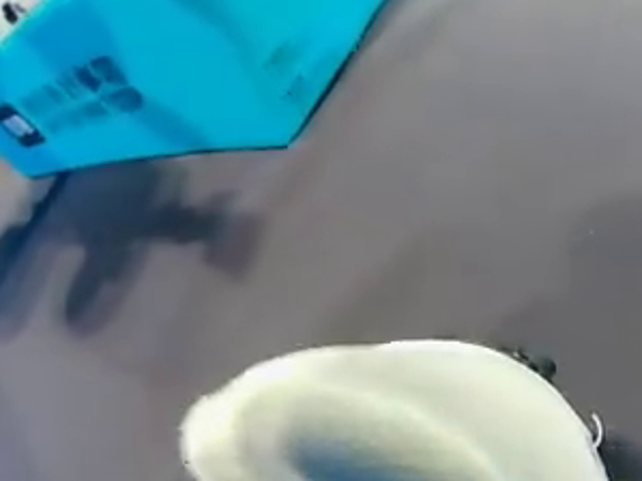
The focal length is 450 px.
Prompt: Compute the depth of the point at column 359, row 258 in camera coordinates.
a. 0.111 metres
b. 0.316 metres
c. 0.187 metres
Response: c

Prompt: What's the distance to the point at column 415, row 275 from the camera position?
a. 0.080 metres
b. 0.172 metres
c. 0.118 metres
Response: b

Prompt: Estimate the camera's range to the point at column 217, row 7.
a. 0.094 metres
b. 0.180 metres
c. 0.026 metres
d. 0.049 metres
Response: b

